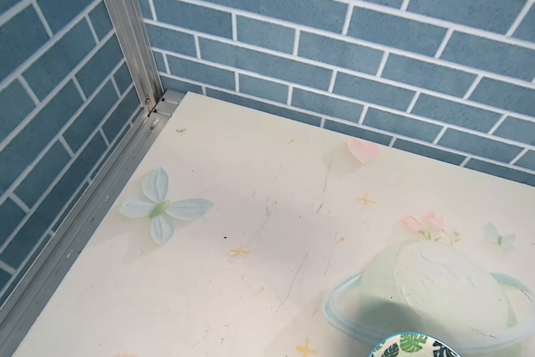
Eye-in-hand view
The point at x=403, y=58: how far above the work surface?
12.2 centimeters
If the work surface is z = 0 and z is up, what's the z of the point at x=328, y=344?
0.0 centimeters
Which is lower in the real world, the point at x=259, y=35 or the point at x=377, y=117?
the point at x=377, y=117
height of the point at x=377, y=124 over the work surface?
1.8 centimeters
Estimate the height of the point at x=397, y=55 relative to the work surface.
12.4 centimeters
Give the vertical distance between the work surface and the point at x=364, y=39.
13.2 centimeters
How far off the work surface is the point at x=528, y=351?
0.0 centimeters
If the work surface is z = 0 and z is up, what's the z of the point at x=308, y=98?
3.0 centimeters
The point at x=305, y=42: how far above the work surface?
10.8 centimeters
